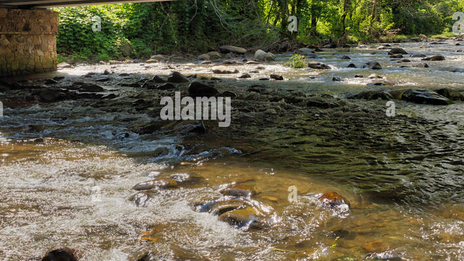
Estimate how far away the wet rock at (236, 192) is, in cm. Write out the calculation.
Endpoints: (219, 190), (251, 195)
Physical size ≈ 35.1 cm
Apparent size = √((251 - 219)² + (195 - 190)²) = 32 px
Focal length ≈ 530 px
Depth = focal length × physical size / apparent size = 530 × 35.1 / 32 = 581.3 cm
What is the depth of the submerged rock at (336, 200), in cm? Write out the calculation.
Endpoints: (318, 199), (349, 205)
Physical size ≈ 32.3 cm
Apparent size = √((349 - 318)² + (205 - 199)²) = 32 px
Depth = focal length × physical size / apparent size = 530 × 32.3 / 32 = 535.0 cm
